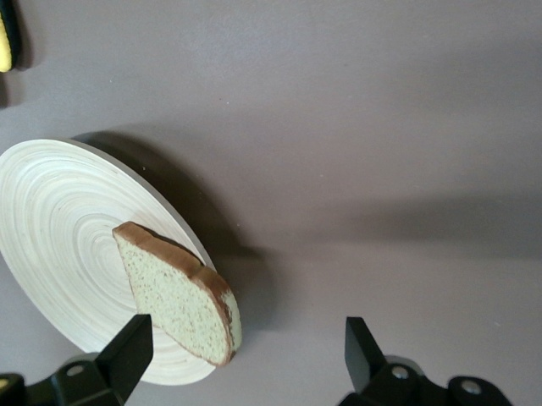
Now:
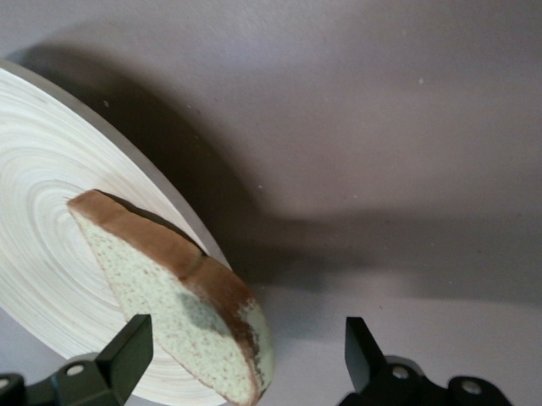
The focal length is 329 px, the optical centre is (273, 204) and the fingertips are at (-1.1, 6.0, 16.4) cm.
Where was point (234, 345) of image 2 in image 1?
[218, 316]
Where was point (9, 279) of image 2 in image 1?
[46, 284]
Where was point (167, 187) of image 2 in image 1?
[182, 222]
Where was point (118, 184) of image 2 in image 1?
[147, 219]
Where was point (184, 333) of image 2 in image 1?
[185, 315]
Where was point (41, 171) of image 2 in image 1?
[91, 207]
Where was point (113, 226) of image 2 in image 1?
[146, 245]
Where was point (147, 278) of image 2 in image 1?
[165, 279]
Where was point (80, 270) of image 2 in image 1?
[104, 278]
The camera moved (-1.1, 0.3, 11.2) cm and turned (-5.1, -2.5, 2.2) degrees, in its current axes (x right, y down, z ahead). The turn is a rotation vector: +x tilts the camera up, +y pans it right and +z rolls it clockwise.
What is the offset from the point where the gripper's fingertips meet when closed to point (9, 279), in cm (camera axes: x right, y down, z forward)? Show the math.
In image 1: (46, 284)
Lens distortion: small
Without the rotation = (46, 284) rotated by (5.1, 2.5, -2.2) degrees = (73, 260)
Parallax in x = 73 − 9 = 64 px
Pixels from centre = 73 − 273 = -200 px
Depth = (focal length × move right − pixels from centre × move ahead) ÷ parallax = (329 × (-1.1) − (-200) × 11.2) ÷ 64 = (-361.9 − (-2240)) ÷ 64 = 1878.1 ÷ 64 = 29.3 cm
Right of the camera ≈ -23.8 cm
Down from the camera ≈ 6.8 cm
Offset = (right, down, depth) − fingertips = (-23.8, 6.8, 29.3) − (-1.1, 6.0, 16.4) = (-22.7, 0.8, 12.9) cm
Between the fingers? no
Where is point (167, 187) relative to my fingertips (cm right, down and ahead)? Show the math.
In image 1: (182, 222)
Lens distortion: small
Without the rotation = (182, 222) rotated by (5.1, 2.5, -2.2) degrees = (198, 196)
Parallax in x = 198 − 167 = 31 px
Pixels from centre = 198 − 273 = -75 px
Depth = (focal length × move right − pixels from centre × move ahead) ÷ parallax = (329 × (-1.1) − (-75) × 11.2) ÷ 31 = (-361.9 − (-840)) ÷ 31 = 478.1 ÷ 31 = 15.4 cm
Right of the camera = (x − centre x) × depth ÷ focal length = (167 − 273) × 15.4 ÷ 329 = -5.0 cm
Down from the camera = (y − centre y) × depth ÷ focal length = (187 − 204) × 15.4 ÷ 329 = -0.8 cm
Offset = (right, down, depth) − fingertips = (-5.0, -0.8, 15.4) − (-1.1, 6.0, 16.4) = (-3.9, -6.8, -1.0) cm
Between the fingers? no
